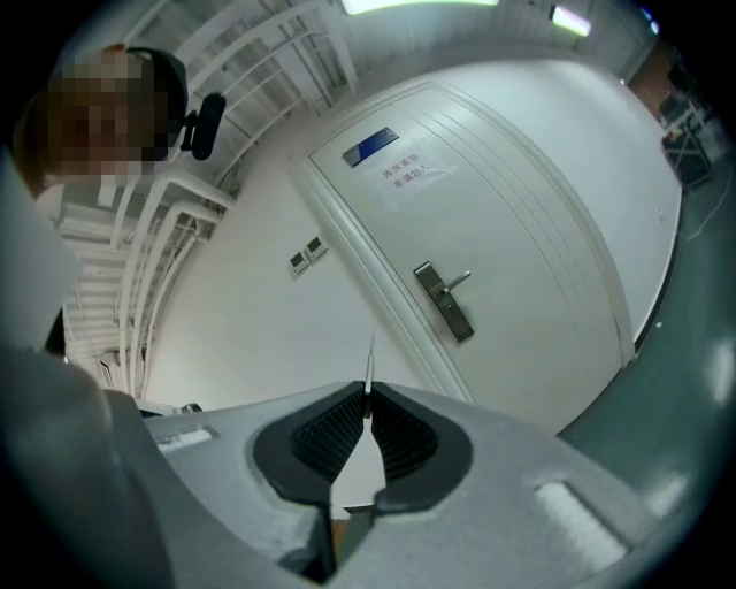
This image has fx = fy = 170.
Tell me the distance from the viewpoint to pixel 508,223. No need to be exact.
56 cm.

what depth is pixel 481,318 at
No need to be exact.
60 cm.

Identify whichever of pixel 403,266 and pixel 230,200 lies farther from the camera.
Pixel 230,200.

Need depth of pixel 397,147 from the camera. No need to be exact.
67 cm.

For this image, determine the depth of pixel 225,272. No need to be exact.
91 cm.

Distance of pixel 268,273 from the lens? No need to be exact.
82 cm.

